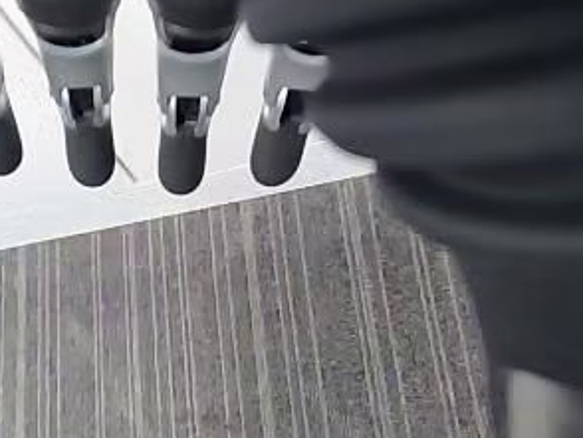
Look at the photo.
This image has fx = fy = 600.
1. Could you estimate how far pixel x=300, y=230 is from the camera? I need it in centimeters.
70.7
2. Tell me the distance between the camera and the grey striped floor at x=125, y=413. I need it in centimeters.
65.0
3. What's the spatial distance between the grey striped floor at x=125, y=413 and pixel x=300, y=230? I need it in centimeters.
28.7
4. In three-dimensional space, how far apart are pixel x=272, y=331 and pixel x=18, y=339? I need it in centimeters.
31.9
